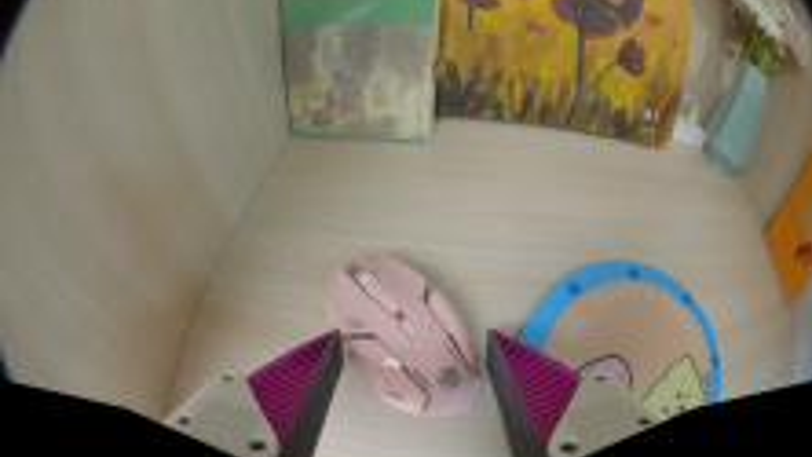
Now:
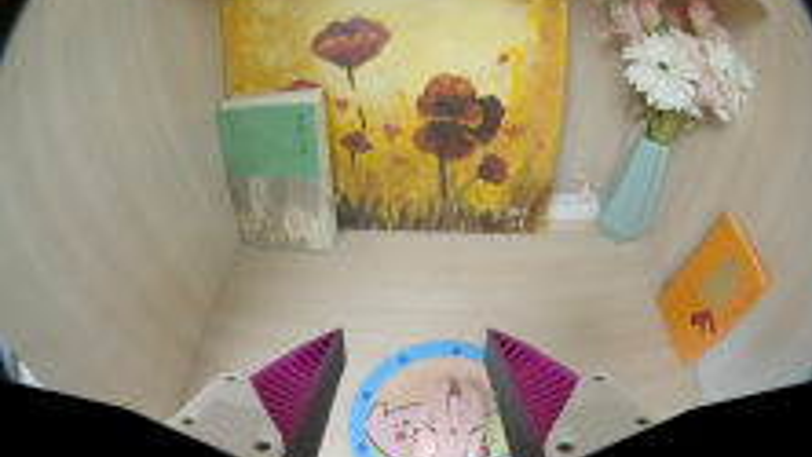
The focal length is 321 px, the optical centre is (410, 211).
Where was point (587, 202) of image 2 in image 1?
[694, 128]
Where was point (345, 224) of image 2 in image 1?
[445, 110]
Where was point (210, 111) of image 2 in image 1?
out of view
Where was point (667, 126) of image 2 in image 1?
[765, 58]
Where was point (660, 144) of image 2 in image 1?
[763, 73]
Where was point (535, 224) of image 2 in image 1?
[663, 136]
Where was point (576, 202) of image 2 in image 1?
[686, 126]
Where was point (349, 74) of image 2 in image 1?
out of view
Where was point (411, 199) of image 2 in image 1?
[540, 79]
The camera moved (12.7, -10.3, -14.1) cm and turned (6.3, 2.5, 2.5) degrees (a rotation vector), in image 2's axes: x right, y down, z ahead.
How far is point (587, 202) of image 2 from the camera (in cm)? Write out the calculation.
Match in image 1: (694, 128)
Lens distortion: too large to triangulate
Estimated depth ≈ 52.6 cm
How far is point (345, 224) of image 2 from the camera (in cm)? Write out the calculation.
Match in image 1: (445, 110)
Lens distortion: small
Without the rotation = (445, 110) rotated by (-6.3, -2.5, -2.5) degrees = (427, 147)
Parallax in x = 427 − 345 = 82 px
Pixels from centre = 427 − 410 = 17 px
Depth = (focal length × move right − pixels from centre × move ahead) / parallax = (321 × 12.7 − 17 × (-14.1)) / 82 = (4076.7 − (-239.7)) / 82 = 4316.4 / 82 = 52.6 cm
